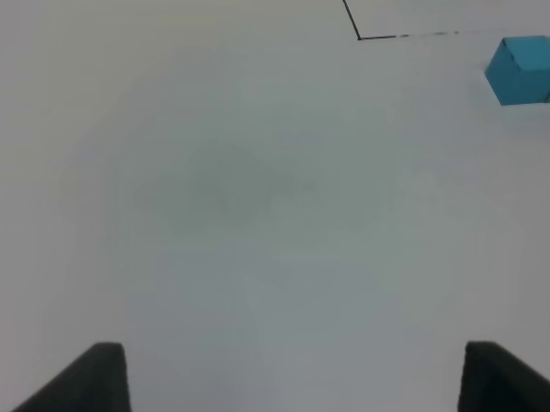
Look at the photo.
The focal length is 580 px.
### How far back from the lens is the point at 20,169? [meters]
The point at 20,169 sits about 0.407 meters away.

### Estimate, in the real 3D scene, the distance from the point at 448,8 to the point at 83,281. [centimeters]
41.8 centimeters

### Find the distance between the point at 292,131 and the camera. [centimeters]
Looks like 44.8 centimeters.

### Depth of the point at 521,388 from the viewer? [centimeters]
9.3 centimeters, roughly.

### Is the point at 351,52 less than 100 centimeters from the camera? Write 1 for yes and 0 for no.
1

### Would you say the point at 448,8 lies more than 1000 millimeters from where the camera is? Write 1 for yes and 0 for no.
0

